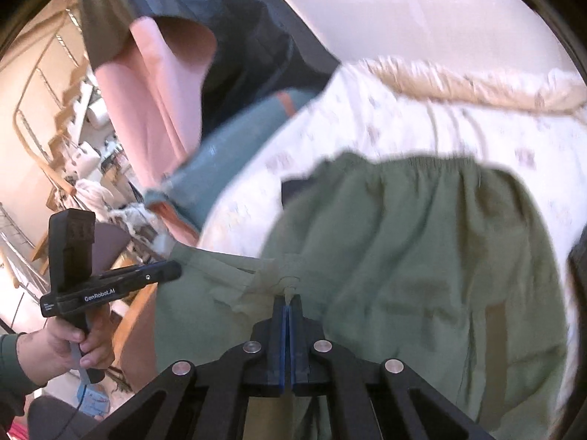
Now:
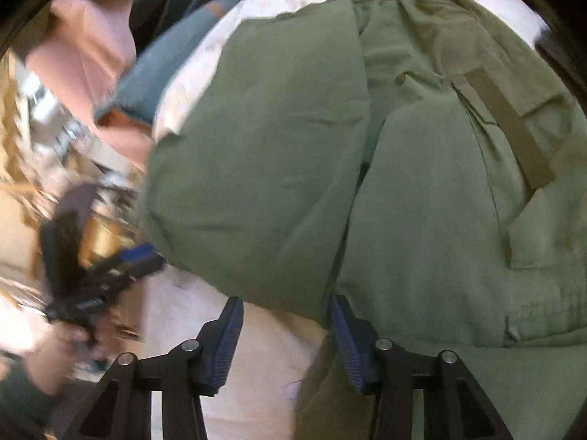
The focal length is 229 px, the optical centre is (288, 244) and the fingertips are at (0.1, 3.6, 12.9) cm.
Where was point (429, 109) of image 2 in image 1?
[435, 361]
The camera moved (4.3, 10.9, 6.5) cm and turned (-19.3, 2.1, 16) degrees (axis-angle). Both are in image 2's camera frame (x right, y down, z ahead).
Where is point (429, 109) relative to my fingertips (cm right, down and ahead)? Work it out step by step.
Same point in image 1: (435, 361)
Lens distortion: too large to triangulate
Depth by eye: about 13.8 cm
Right of the camera: about 11.6 cm
Down from the camera: about -11.1 cm
From the fingertips = (right, down, depth) - fingertips = (11.6, -11.1, 13.8) - (0.1, 3.6, 12.9) = (11.5, -14.7, 0.9) cm
Between the fingers? no
